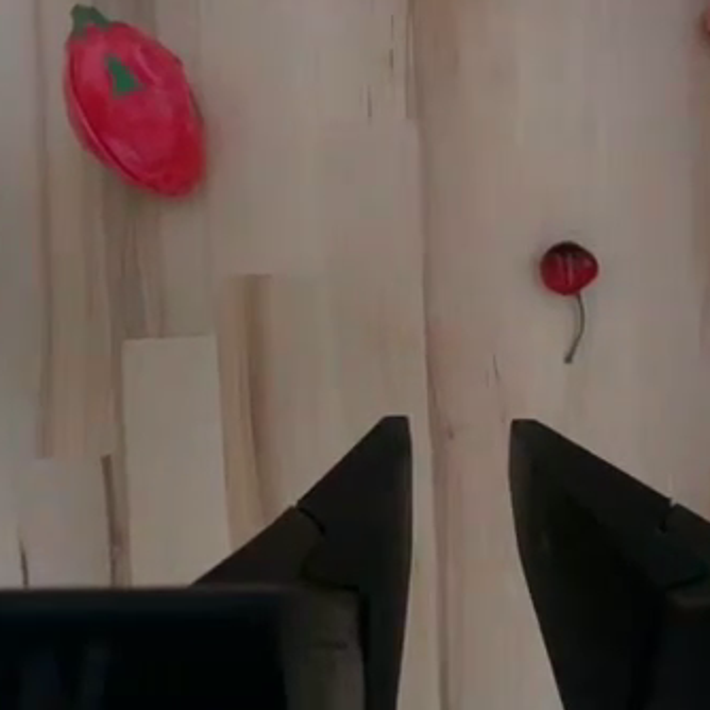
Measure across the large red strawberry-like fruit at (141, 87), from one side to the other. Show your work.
Real size ~ 4.9 cm
Edge pixels: (94, 153), (168, 51)
Size in the image = sqrt((168 - 94)**2 + (153 - 51)**2) = 126 px
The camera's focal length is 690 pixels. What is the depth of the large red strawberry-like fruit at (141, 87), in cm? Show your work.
Depth = focal length * real size / size in the image = 690 * 4.9 / 126 = 26.8 cm
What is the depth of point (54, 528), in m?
0.30
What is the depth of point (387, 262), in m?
0.31
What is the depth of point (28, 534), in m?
0.30
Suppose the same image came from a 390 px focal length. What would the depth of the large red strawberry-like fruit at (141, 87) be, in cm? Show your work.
Depth = focal length * real size / size in the image = 390 * 4.9 / 126 = 15.2 cm
